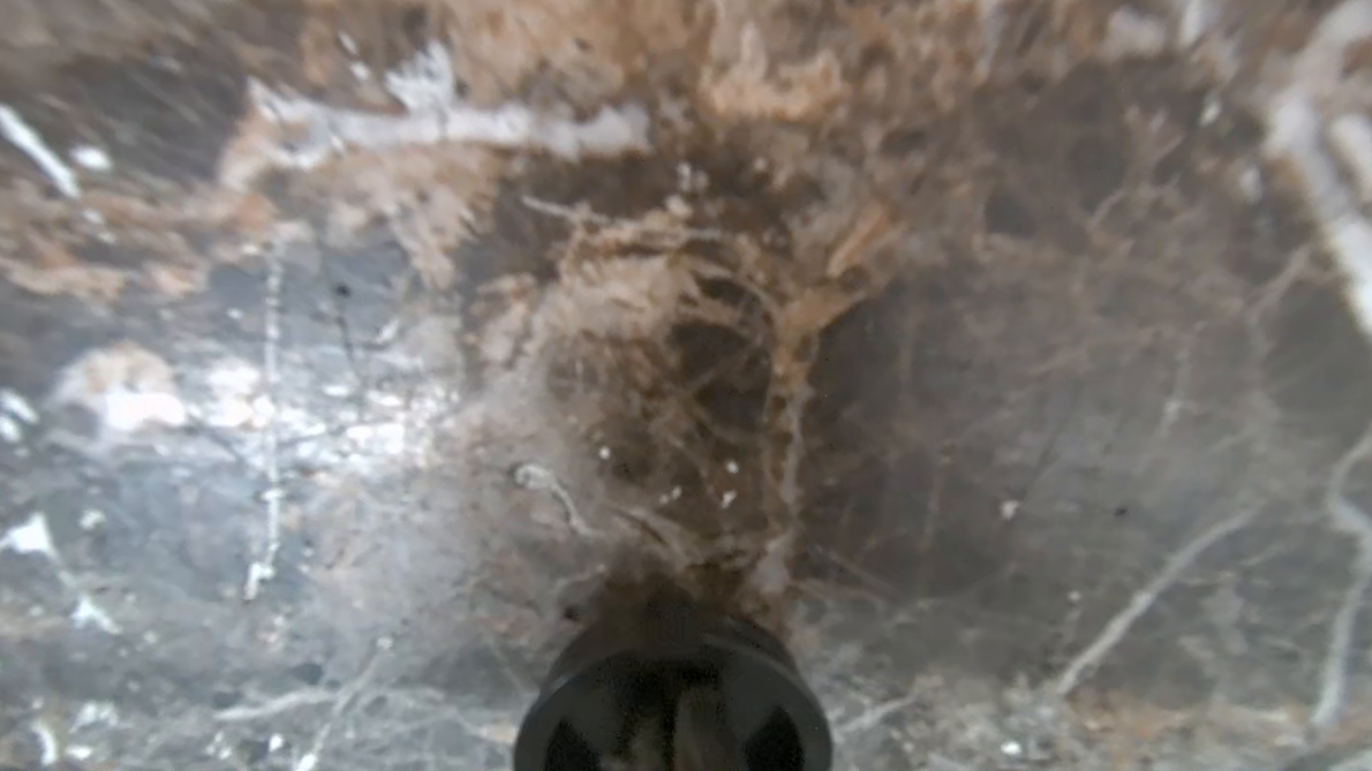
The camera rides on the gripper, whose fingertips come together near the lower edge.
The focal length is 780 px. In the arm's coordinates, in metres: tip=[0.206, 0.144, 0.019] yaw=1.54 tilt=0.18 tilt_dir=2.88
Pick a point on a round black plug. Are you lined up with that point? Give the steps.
Round black plug: pixel (566, 756)
Going straight down, the gripper lands at: (675, 660)
Error right in the image ~ -0.014 m
Error up in the image ~ -0.002 m
Image right, in the arm's axes = (cos(yaw), sin(yaw)) = (cos(1.54), sin(1.54)) = (0.031, 1.000)
Image up, in the arm's axes = (-sin(yaw), cos(yaw)) = (-1.000, 0.031)
Move = error right * image right + error up * image up = -0.014 * (0.031, 1.000) + (-0.002) * (-1.000, 0.031) = (0.002, -0.014) m
Target = tip + move = (0.206, 0.144) + (0.002, -0.014) = (0.208, 0.130) m
Length of the move = sqrt(0.002**2 + (-0.014)**2) = 0.014 m
Lined up (within 0.02 m)? 0.014 < 0.02, so yes
